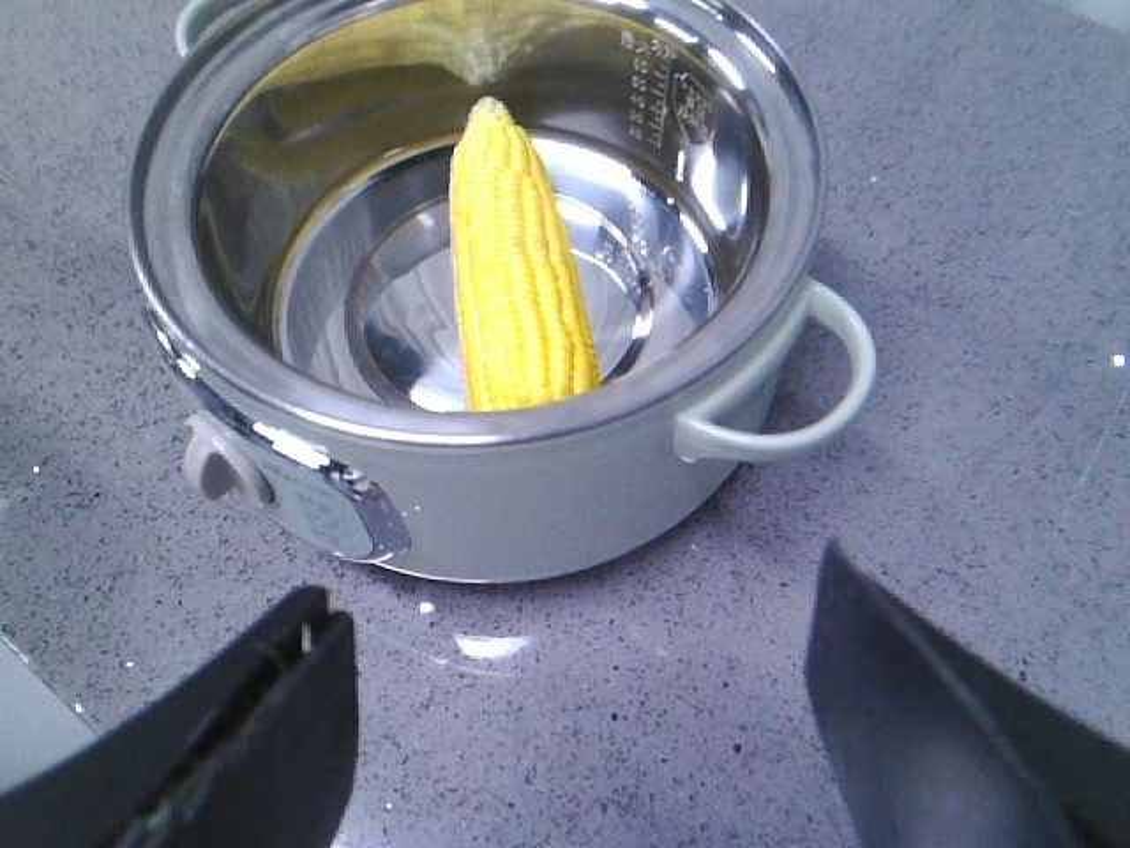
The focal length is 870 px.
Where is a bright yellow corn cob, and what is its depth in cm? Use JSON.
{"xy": [519, 299], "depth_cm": 31.9}
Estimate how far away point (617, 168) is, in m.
0.401
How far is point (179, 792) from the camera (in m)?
0.071
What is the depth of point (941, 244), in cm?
45.4
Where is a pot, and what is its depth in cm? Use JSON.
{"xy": [292, 257], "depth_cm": 38.1}
